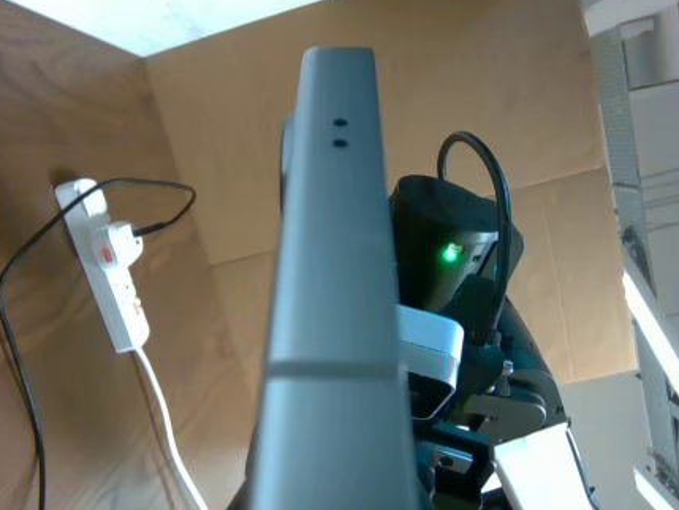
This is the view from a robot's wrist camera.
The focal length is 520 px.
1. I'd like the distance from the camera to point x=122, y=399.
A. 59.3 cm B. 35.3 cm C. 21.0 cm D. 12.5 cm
A.
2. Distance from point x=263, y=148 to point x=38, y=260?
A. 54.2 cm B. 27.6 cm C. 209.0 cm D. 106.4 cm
A.
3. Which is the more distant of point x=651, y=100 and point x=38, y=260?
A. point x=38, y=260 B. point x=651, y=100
B.
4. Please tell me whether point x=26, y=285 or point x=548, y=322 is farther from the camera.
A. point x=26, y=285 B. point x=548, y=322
B.
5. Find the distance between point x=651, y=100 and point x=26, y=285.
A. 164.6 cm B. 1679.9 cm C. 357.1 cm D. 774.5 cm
C.
